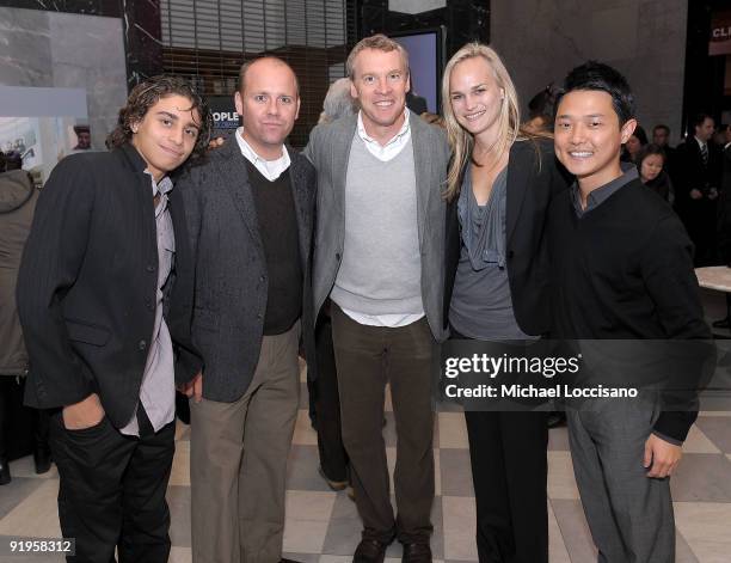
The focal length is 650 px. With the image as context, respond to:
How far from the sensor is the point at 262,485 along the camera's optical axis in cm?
236

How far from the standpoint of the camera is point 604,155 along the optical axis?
175 centimetres

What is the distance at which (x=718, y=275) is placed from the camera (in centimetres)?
433

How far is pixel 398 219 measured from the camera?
2.26 meters

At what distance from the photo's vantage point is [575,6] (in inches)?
379

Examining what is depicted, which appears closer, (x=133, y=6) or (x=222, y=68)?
(x=133, y=6)

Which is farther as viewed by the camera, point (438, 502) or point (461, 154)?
point (438, 502)

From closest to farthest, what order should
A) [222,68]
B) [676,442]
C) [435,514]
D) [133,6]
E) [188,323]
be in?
[676,442], [188,323], [435,514], [133,6], [222,68]

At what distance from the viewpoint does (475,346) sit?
2139mm

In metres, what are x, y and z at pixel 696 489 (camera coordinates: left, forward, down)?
(-1.61, 3.17, 1.01)

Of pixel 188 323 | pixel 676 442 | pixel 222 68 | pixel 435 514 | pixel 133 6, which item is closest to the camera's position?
pixel 676 442

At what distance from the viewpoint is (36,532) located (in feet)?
9.44

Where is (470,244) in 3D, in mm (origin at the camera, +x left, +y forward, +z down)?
(-344, 2146, -122)

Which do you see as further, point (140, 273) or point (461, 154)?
point (461, 154)

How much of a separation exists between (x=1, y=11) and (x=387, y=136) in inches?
156

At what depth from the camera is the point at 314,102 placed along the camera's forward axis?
7871 mm

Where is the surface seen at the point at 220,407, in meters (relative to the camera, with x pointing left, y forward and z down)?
(0.48, 2.14, 0.41)

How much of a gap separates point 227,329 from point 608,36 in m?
9.09

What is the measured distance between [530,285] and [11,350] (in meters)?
2.53

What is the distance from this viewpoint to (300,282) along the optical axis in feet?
7.42

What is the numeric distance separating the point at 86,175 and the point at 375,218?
37.7 inches

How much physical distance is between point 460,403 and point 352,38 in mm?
6288

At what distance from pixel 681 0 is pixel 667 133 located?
7.02 feet
